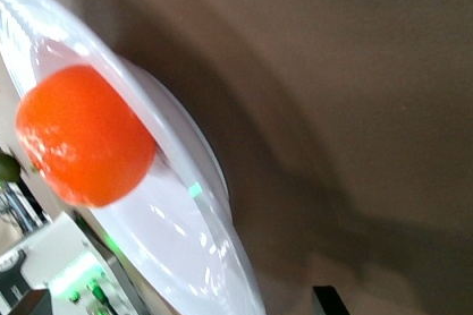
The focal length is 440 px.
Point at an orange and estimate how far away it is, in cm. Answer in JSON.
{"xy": [90, 146], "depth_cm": 20.2}
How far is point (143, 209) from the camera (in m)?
0.29
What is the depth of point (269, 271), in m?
0.23
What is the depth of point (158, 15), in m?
0.18
